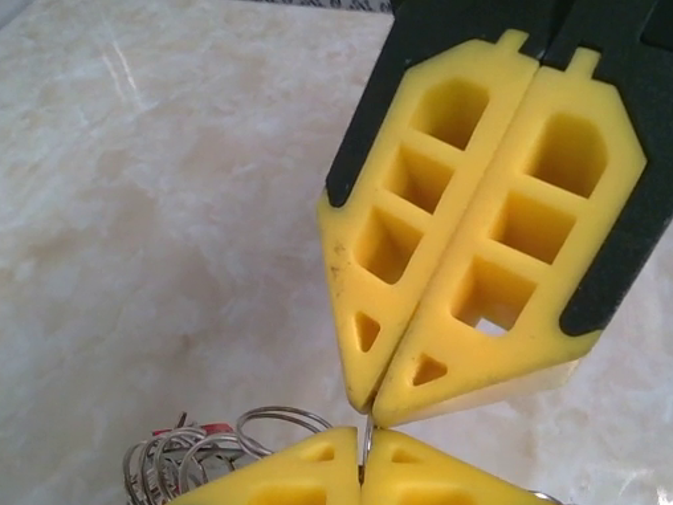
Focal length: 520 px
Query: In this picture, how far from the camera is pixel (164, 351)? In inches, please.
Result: 11.9
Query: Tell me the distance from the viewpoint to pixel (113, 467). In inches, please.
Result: 10.4
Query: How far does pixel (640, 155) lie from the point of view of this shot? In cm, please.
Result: 6.8
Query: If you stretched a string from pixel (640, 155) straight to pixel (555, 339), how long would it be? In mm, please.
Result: 27
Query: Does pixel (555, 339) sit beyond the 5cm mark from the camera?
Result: yes
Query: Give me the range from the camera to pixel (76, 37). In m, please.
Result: 0.529
